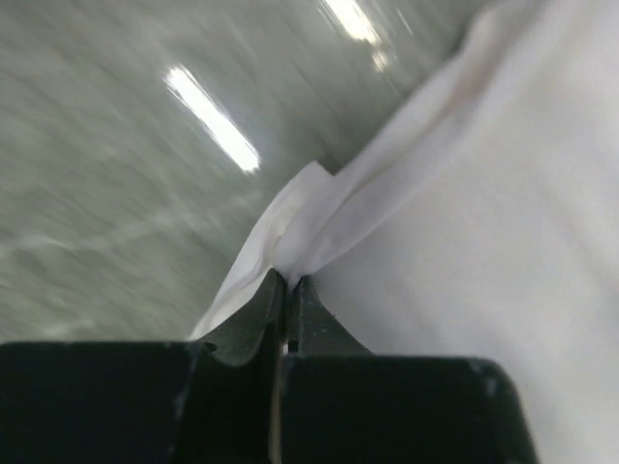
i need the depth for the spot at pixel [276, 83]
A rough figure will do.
13 cm

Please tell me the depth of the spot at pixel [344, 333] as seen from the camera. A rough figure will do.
9 cm

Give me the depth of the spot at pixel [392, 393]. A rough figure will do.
3 cm

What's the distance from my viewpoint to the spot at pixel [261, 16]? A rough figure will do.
13 cm

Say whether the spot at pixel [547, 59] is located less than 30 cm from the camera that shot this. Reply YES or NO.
YES

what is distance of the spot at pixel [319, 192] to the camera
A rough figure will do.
14 cm

